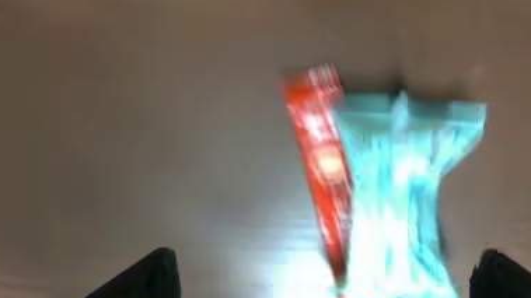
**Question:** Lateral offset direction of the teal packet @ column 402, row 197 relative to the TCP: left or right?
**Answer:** Right.

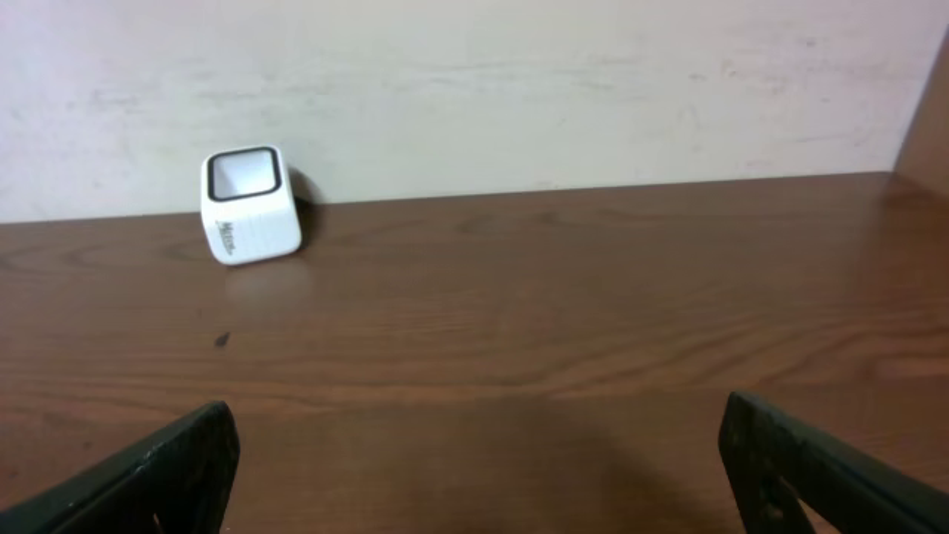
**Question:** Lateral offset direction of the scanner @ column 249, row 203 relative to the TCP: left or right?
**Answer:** Left.

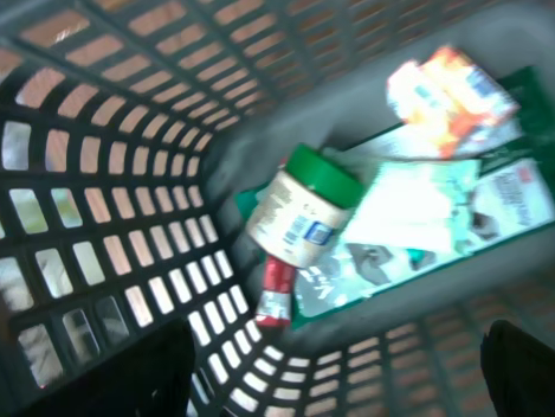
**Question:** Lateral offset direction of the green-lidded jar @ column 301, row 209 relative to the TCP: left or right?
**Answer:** Left.

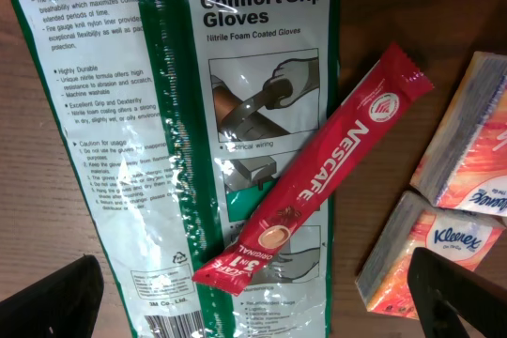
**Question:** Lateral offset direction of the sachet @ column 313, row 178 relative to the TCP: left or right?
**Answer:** Right.

